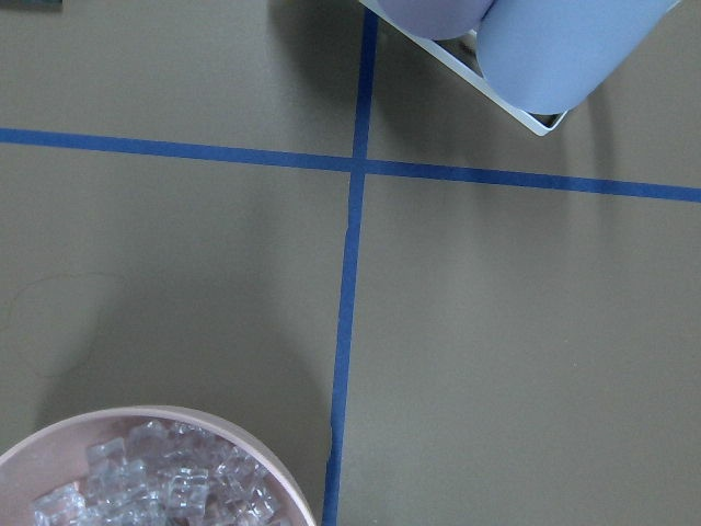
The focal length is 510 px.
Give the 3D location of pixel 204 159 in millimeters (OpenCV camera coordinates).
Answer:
(-103, -71, 354)

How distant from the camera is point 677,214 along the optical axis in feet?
1.19

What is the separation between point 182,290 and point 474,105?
9.60 inches

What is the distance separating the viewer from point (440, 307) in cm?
35.7

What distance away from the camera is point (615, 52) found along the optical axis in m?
0.25

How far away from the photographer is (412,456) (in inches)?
13.94

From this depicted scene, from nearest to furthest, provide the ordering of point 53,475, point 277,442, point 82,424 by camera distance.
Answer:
point 82,424 < point 53,475 < point 277,442

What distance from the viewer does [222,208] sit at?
353 mm

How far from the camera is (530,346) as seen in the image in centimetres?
35.8

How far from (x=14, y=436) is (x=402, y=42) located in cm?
38.4

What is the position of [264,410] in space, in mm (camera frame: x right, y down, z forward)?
(-60, 103, 351)

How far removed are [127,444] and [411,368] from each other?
0.618 feet

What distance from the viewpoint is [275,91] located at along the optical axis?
35.7 cm

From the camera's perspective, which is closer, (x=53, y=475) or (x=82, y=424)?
(x=82, y=424)

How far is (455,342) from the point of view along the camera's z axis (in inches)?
14.05

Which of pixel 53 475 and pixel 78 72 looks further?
pixel 78 72

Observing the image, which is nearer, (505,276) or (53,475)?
(53,475)

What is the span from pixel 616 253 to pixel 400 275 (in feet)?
0.51

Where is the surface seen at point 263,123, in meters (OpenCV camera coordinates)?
(-0.062, -0.097, 0.356)

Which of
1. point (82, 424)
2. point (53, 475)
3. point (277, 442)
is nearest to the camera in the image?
point (82, 424)

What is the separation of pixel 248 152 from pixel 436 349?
0.626 feet

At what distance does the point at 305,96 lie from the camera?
0.36 metres

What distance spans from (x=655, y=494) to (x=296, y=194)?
333mm
